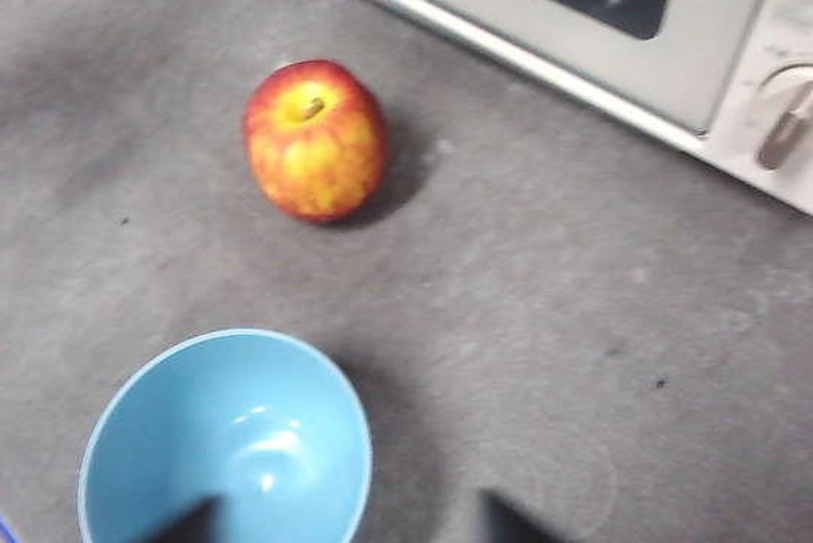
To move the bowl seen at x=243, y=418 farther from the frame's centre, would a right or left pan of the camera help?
right

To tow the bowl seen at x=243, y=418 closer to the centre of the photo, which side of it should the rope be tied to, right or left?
right

